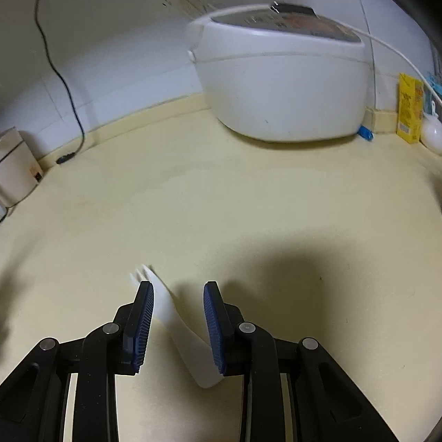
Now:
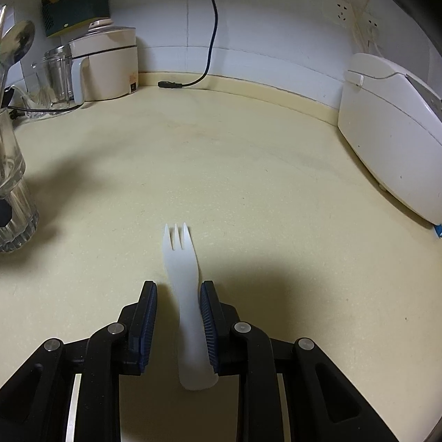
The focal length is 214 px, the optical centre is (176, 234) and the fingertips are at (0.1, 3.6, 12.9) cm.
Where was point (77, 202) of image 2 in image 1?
[14, 304]
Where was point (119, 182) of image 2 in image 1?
[32, 279]
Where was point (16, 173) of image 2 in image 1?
out of view
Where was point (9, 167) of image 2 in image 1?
out of view
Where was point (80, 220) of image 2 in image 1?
[17, 317]
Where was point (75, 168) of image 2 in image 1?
[8, 279]
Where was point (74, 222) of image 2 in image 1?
[15, 319]
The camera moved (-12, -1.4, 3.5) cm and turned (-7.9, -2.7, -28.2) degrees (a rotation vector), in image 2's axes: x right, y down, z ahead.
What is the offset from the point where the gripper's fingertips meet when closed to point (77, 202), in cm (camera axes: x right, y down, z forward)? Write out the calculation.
Match in image 1: (14, 304)
Lens distortion: too large to triangulate
Depth by eye ≈ 18.7 cm
Right of the camera ≈ -9.4 cm
Down from the camera ≈ -3.1 cm
From the fingertips = (right, down, depth) − fingertips = (-9.4, -3.1, 18.7) − (0.1, 3.6, 12.9) = (-9.5, -6.7, 5.8) cm
If I closed now, would that point be between the fingertips? no
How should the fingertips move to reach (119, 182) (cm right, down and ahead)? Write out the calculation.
Match in image 1: (32, 279)
Lens distortion: too large to triangulate
Depth by eye ≈ 20.4 cm
Right of the camera ≈ -5.7 cm
Down from the camera ≈ -5.2 cm
From the fingertips = (right, down, depth) − fingertips = (-5.7, -5.2, 20.4) − (0.1, 3.6, 12.9) = (-5.8, -8.8, 7.5) cm
If I closed now, would that point be between the fingertips? no
